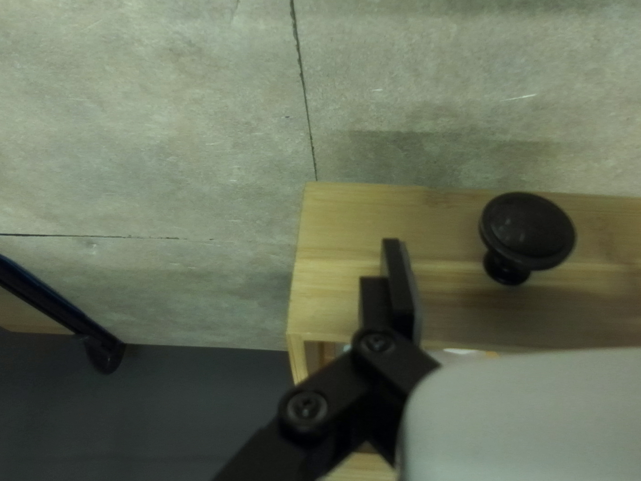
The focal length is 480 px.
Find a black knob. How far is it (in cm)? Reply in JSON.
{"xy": [527, 231], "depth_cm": 16.1}
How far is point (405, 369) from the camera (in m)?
0.098
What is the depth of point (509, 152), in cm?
28.0
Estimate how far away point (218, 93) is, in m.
0.254
